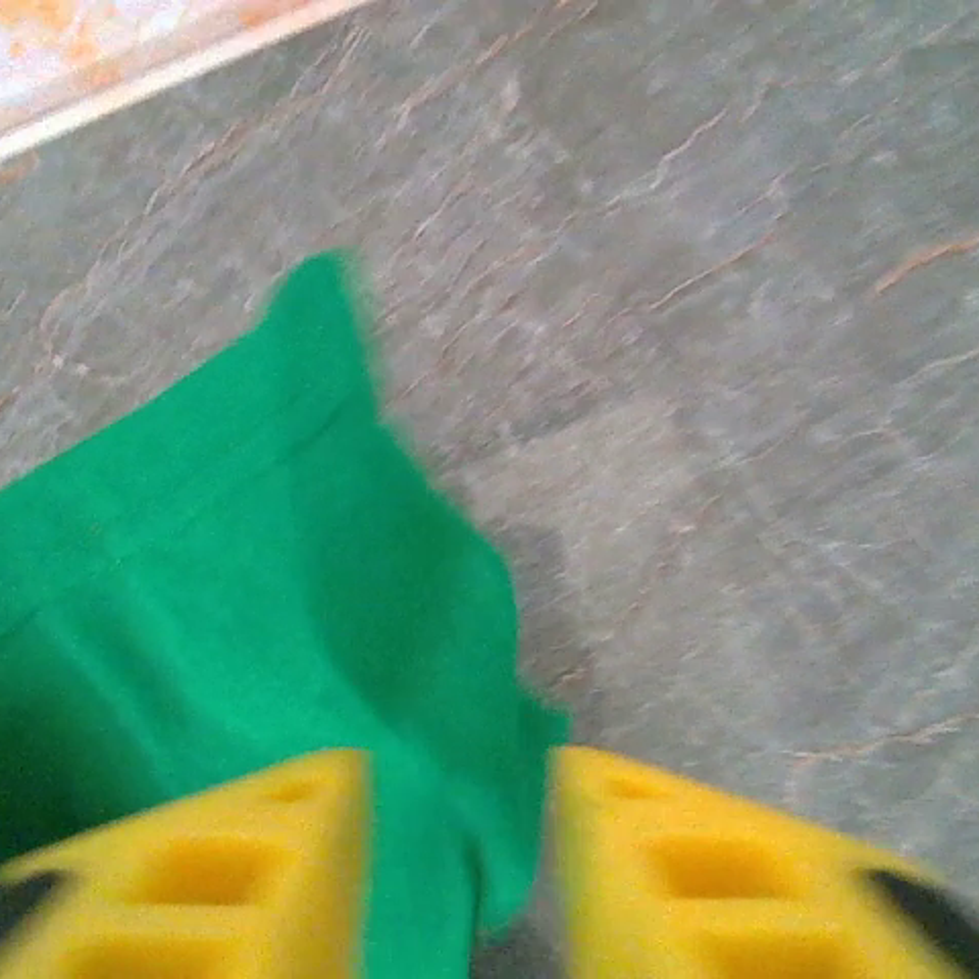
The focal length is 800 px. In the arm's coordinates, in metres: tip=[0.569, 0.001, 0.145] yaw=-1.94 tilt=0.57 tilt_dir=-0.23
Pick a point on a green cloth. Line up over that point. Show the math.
Green cloth: pixel (235, 586)
Spot straight below the gripper: (503, 665)
Gap right in the picture ≈ -0.072 m
Gap up in the picture ≈ 0.022 m
Picture right, in the arm's axes = (cos(yaw), sin(yaw)) = (cos(-1.94), sin(-1.94)) = (-0.361, -0.933)
Picture up, in the arm's axes = (-sin(yaw), cos(yaw)) = (0.933, -0.361)
Move = gap right × picture right + gap up × picture up = -0.072 × (-0.361, -0.933) + 0.022 × (0.933, -0.361) = (0.047, 0.059) m
New position = tip + move = (0.569, 0.001) + (0.047, 0.059) = (0.616, 0.060) m
Distance to move = √(0.047² + 0.059²) = 0.075 m
Lined up before the move (within 0.02 m)? 0.075 ≥ 0.02, so no
